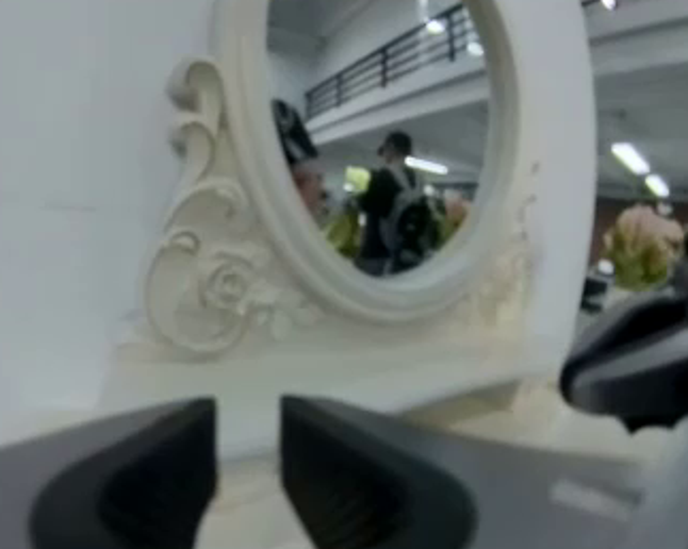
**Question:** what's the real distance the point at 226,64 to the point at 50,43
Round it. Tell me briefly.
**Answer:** The real-world distance between the point at 226,64 and the point at 50,43 is approximately 20 centimeters.

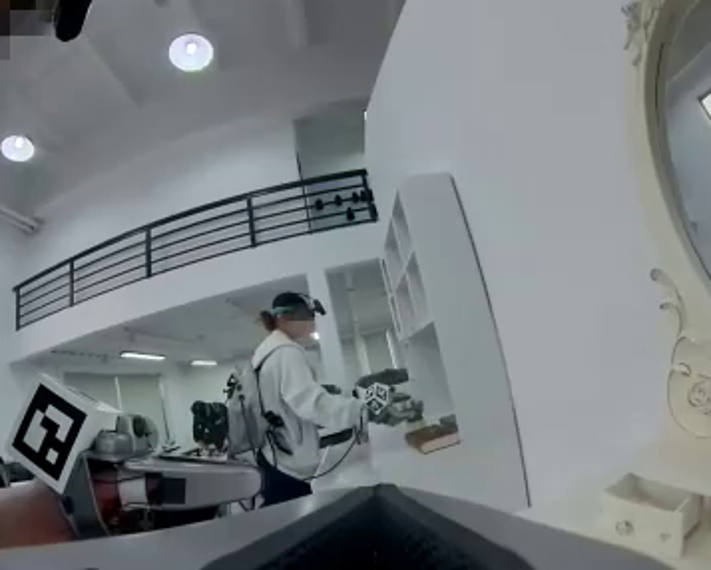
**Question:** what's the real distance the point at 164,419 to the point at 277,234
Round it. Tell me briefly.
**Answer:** The real-world distance between the point at 164,419 and the point at 277,234 is approximately 473 centimeters.

